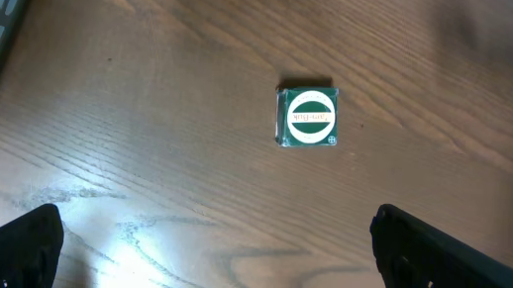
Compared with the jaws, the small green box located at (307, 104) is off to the right.
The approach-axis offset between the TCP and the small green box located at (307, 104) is 9.4 inches.
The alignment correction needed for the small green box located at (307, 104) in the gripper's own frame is 3.9 inches right and 2.9 inches down.
